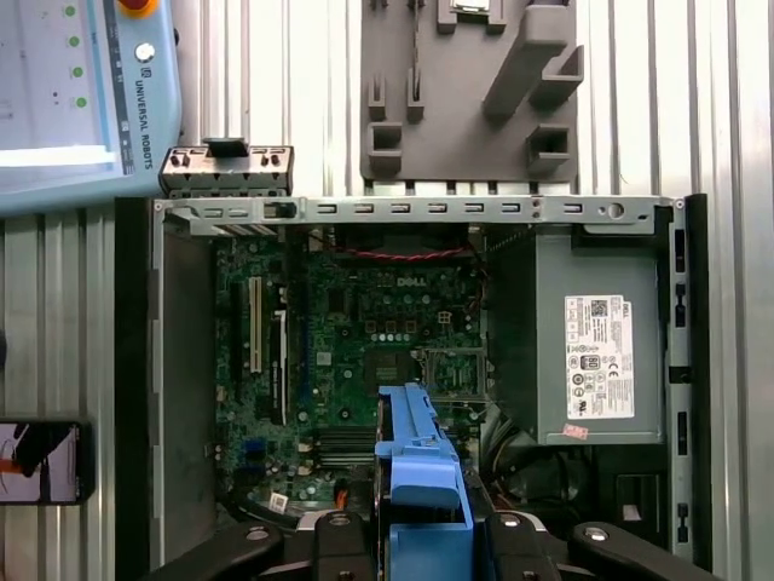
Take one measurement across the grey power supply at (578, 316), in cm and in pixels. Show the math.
Real size ~ 12.2 cm
Edges: (578, 248), (578, 442)
Size in pixels = 442 - 248 = 194 px
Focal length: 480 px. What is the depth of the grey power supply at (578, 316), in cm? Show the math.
Depth = focal length * real size / size in pixels = 480 * 12.2 / 194 = 30.2 cm
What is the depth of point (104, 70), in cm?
42.6
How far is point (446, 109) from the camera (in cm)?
45.4
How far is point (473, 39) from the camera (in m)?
0.454
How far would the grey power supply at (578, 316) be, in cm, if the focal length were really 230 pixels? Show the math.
Depth = focal length * real size / size in pixels = 230 * 12.2 / 194 = 14.5 cm
